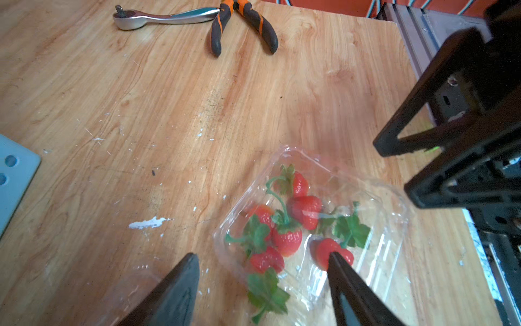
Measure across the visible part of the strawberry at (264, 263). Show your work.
Real size: about 2.4 cm
Edge pixels: (254, 269), (281, 255)
Apparent size = sqrt((281 - 254)^2 + (269 - 255)^2) = 30 px
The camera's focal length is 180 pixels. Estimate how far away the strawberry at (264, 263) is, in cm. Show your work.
Distance from the camera = focal length * real size / apparent size = 180 * 2.4 / 30 = 14.4 cm
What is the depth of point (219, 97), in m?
0.22
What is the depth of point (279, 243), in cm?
15.4
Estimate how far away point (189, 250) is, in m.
0.15
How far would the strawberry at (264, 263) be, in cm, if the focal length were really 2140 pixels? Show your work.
Distance from the camera = focal length * real size / apparent size = 2140 * 2.4 / 30 = 171.2 cm
